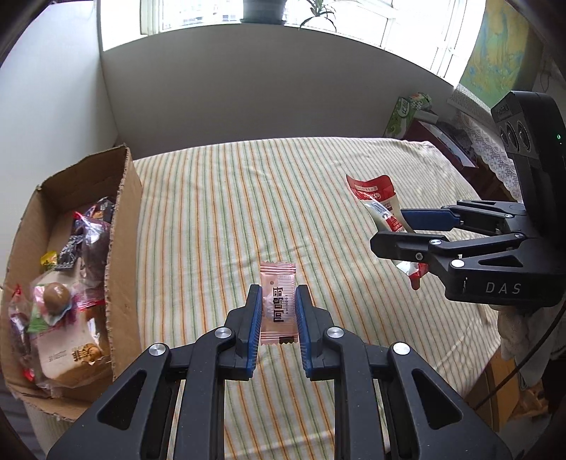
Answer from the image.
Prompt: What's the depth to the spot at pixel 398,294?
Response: 19.0 centimeters

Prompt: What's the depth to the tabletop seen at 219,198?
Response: 23.4 centimeters

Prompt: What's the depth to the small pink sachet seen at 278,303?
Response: 11.7 centimeters

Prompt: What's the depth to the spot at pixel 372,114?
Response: 76.5 centimeters

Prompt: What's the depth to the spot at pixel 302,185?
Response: 26.1 centimeters

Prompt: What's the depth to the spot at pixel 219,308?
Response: 16.7 centimeters

